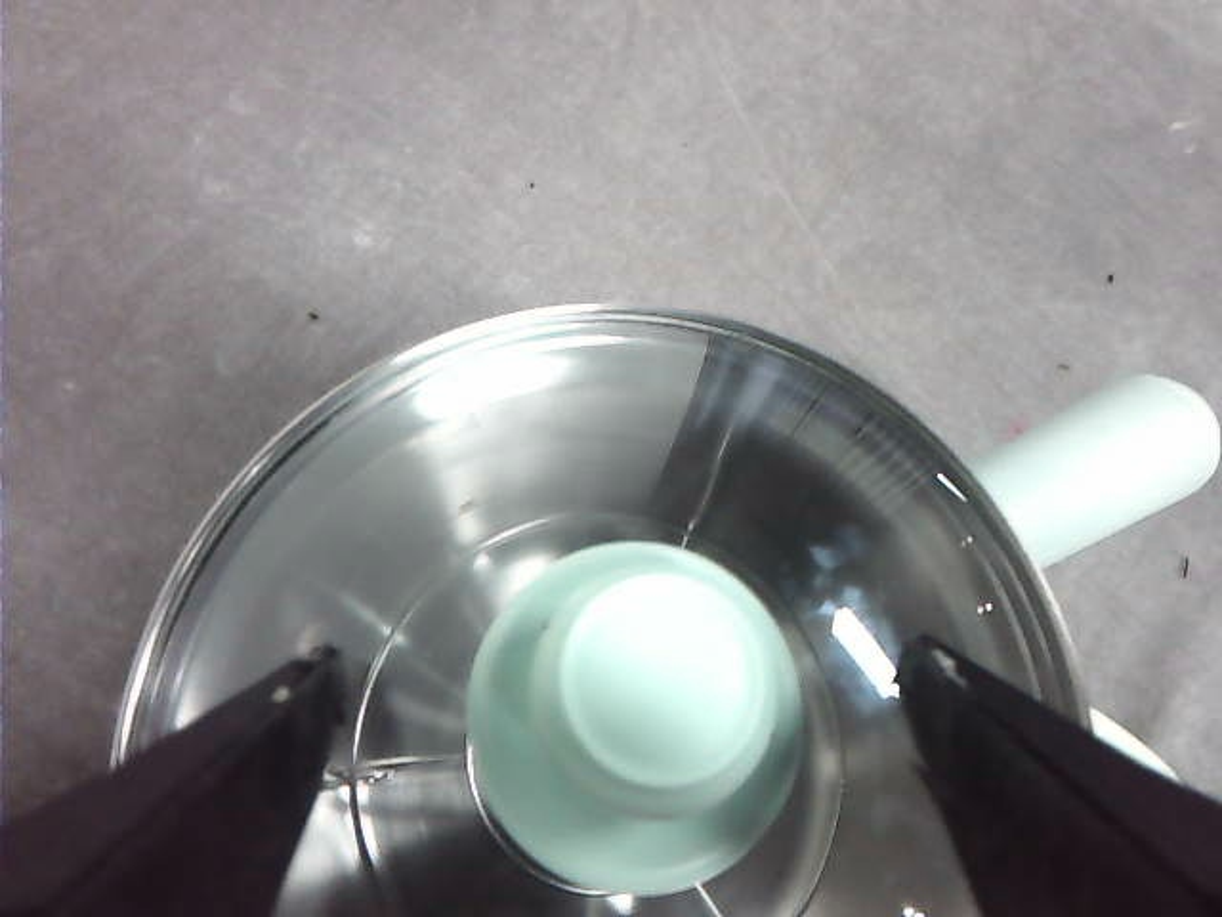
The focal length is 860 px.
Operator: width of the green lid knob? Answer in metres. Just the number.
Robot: 0.047
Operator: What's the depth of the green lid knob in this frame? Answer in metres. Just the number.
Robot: 0.104
